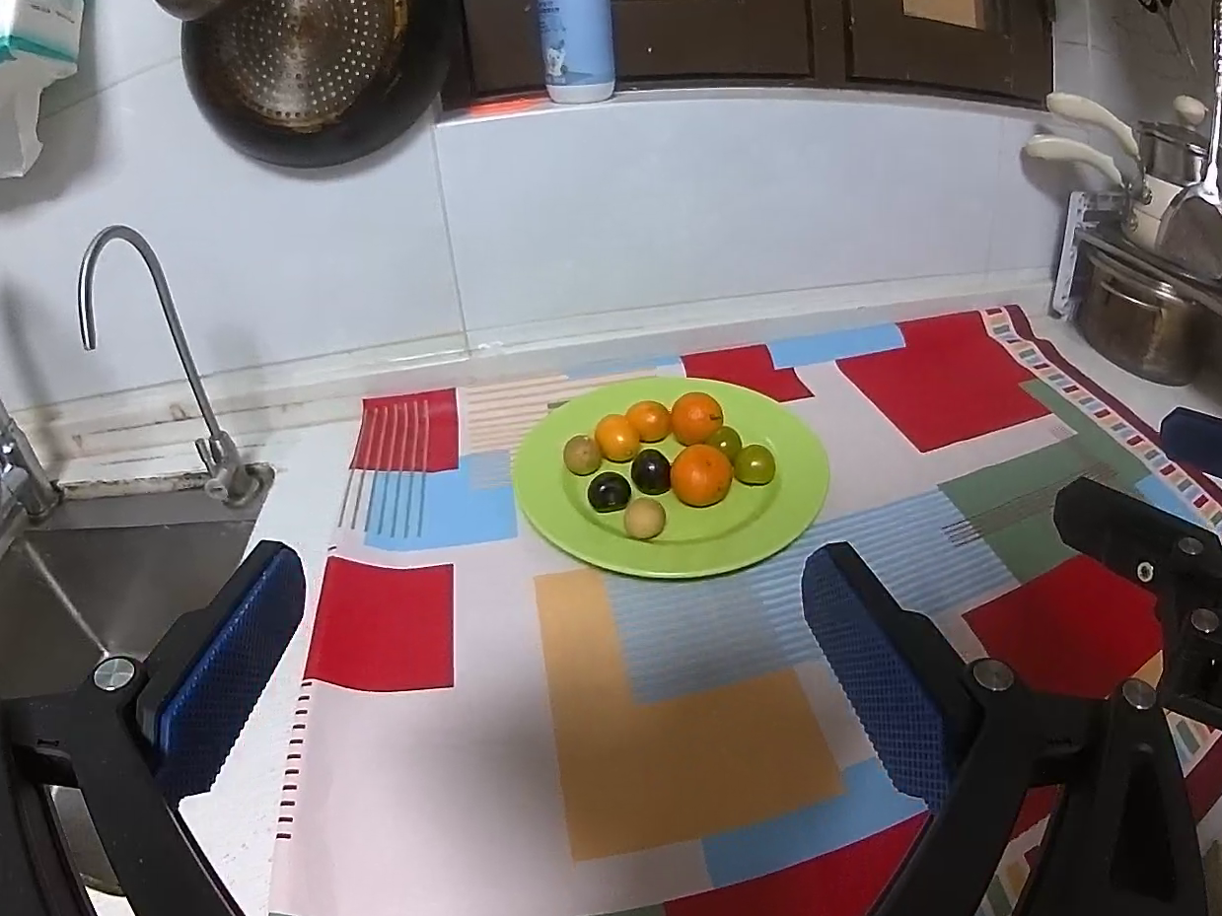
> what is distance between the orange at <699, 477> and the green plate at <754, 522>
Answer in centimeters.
approximately 4.6 cm
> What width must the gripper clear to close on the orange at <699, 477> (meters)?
approximately 0.040 m
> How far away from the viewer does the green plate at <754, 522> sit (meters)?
approximately 0.358 m
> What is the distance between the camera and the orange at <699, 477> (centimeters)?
approximately 37.2 cm
